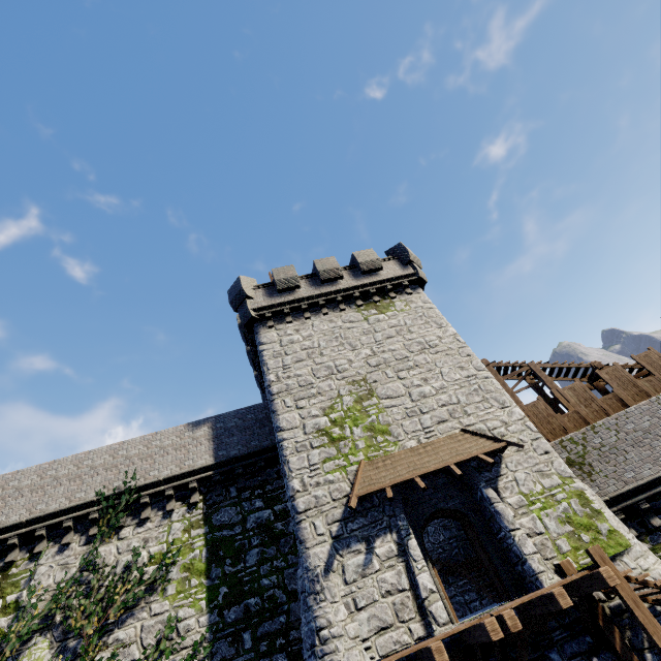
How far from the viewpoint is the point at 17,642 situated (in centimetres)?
1103

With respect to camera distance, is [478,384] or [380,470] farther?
[478,384]

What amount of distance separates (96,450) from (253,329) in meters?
9.25

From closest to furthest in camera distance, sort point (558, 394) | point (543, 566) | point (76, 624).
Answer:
point (543, 566)
point (76, 624)
point (558, 394)

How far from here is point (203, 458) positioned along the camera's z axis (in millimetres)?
15148

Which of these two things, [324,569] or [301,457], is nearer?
[324,569]

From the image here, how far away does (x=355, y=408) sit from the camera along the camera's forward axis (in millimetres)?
13797

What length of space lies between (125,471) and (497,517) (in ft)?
48.9

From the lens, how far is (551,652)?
8680mm

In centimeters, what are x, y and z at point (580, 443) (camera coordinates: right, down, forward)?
(1069, 483, 1411)

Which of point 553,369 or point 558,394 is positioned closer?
point 558,394

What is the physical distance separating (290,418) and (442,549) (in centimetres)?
1108

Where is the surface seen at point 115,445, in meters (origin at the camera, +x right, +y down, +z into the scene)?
(-10.27, 5.49, 15.76)

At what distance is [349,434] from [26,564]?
44.7 ft

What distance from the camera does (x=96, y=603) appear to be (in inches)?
460

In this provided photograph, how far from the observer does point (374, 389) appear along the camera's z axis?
14414 mm

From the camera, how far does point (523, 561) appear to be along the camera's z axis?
988 cm

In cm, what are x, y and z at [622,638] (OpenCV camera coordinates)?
(743, 785, 841)

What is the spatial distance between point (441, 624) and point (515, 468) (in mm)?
5560

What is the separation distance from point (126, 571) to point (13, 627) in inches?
142

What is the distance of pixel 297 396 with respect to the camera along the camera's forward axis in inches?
565

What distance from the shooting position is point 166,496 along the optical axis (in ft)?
46.6

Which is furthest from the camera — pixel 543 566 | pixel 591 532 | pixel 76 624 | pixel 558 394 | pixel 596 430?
pixel 558 394
